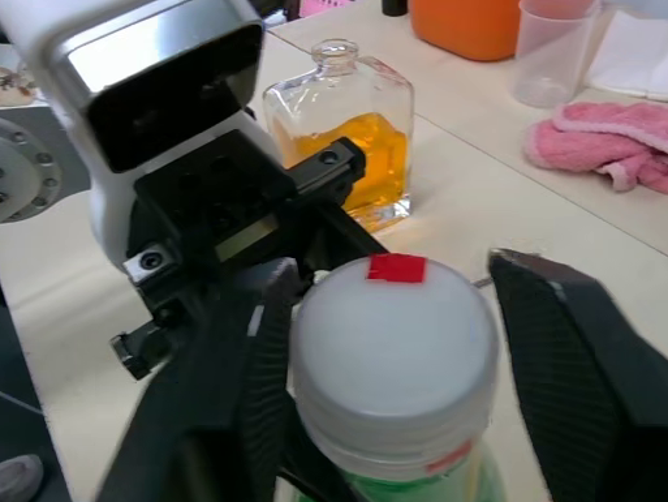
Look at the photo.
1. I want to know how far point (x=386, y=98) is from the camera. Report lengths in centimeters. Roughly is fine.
~33 cm.
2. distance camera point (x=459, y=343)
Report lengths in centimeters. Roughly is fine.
~9 cm.
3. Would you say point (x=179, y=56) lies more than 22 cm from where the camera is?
No.
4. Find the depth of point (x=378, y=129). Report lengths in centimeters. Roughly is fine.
~34 cm.
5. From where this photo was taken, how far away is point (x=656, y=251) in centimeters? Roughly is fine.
~36 cm.
